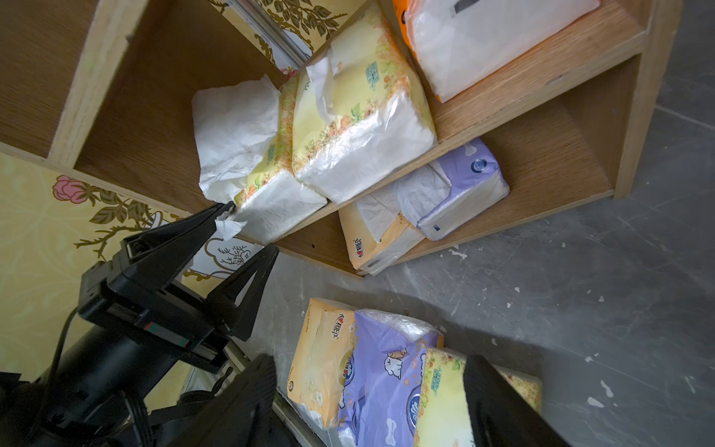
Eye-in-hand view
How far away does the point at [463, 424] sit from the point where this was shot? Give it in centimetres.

Roughly 20.3 cm.

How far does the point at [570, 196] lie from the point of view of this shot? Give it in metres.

Close to 0.243 m.

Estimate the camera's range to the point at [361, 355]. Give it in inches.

Its depth is about 11.1 in.

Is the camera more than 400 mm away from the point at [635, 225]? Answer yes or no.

No.

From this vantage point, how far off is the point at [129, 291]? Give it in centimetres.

That's 15.2 cm.

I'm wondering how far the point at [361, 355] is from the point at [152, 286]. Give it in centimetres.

Roughly 20.5 cm in a straight line.

